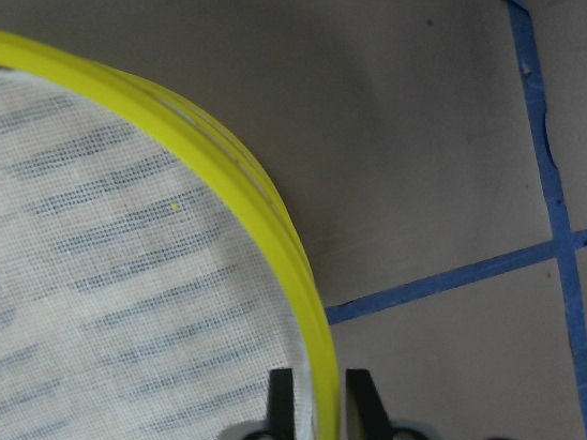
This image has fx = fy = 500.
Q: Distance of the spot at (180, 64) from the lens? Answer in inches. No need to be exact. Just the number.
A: 9
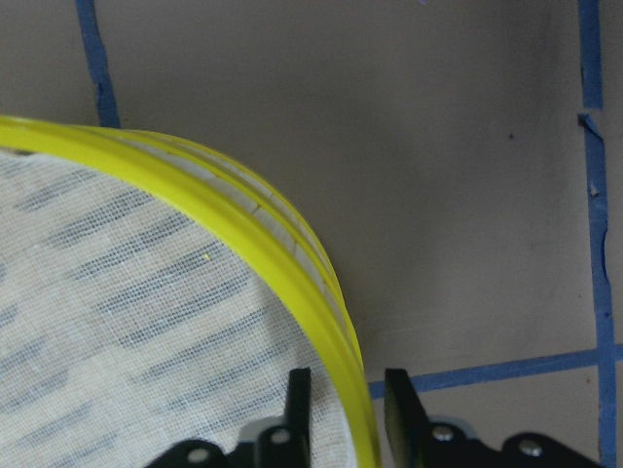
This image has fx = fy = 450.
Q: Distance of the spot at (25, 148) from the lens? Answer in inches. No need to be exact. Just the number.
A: 4
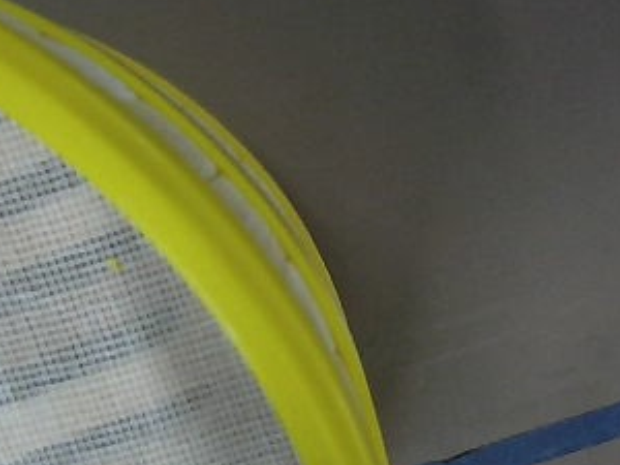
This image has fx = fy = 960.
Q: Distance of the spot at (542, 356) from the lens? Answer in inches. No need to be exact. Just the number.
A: 10
